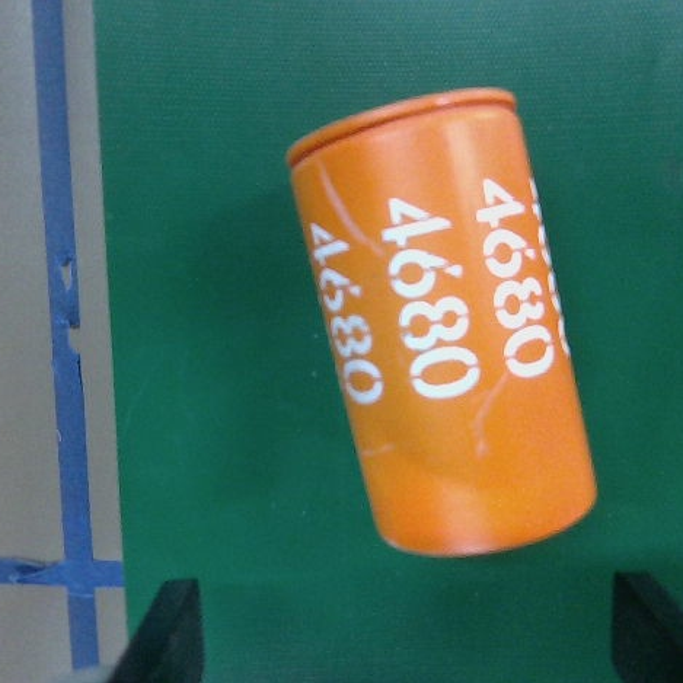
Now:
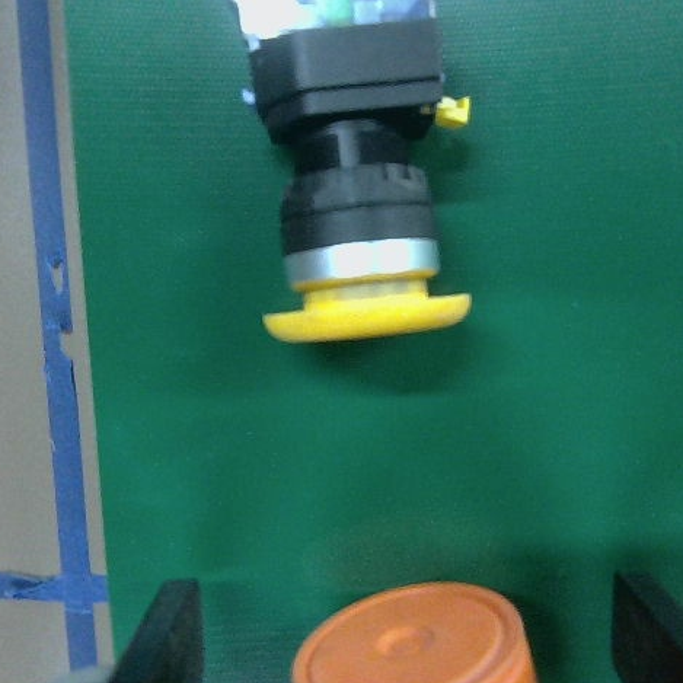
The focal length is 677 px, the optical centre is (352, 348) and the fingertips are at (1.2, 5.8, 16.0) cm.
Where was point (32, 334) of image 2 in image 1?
[41, 328]
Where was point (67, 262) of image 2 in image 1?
[77, 261]
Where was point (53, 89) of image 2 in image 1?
[65, 93]
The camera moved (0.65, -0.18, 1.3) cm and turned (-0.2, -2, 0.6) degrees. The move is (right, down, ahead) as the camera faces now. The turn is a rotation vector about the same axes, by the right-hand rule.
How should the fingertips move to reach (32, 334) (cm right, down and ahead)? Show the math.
Match in image 1: (41, 328)
Lens distortion: small
Corrected for the turn = (41, 328) rotated by (0.2, 2, -0.6) degrees = (69, 329)
Shift in x = 69 - 32 = 37 px
Pixels from centre = 69 - 352 = -283 px
Depth = (focal length × move right - pixels from centre × move ahead) / shift = (677 × 0.65 - (-283) × 1.3) / 37 = (440.05 - (-367.9)) / 37 = 807.95 / 37 = 21.8 cm
Right of the camera = (x - centre x) × depth / focal length = (32 - 352) × 21.8 / 677 = -10.3 cm
Down from the camera = (y - centre y) × depth / focal length = (334 - 348) × 21.8 / 677 = -0.5 cm
Offset = (right, down, depth) - fingertips = (-10.3, -0.5, 21.8) - (1.2, 5.8, 16.0) = (-11.5, -6.3, 5.8) cm
Between the fingers? no
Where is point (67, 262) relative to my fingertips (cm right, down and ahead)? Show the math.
Match in image 1: (77, 261)
Lens distortion: small
Corrected for the turn = (77, 261) rotated by (0.2, 2, -0.6) degrees = (103, 263)
Shift in x = 103 - 67 = 36 px
Pixels from centre = 103 - 352 = -249 px
Depth = (focal length × move right - pixels from centre × move ahead) / shift = (677 × 0.65 - (-249) × 1.3) / 36 = (440.05 - (-323.7)) / 36 = 763.75 / 36 = 21.2 cm
Right of the camera = (x - centre x) × depth / focal length = (67 - 352) × 21.2 / 677 = -8.9 cm
Down from the camera = (y - centre y) × depth / focal length = (262 - 348) × 21.2 / 677 = -2.7 cm
Offset = (right, down, depth) - fingertips = (-8.9, -2.7, 21.2) - (1.2, 5.8, 16.0) = (-10.1, -8.5, 5.2) cm
Between the fingers? no
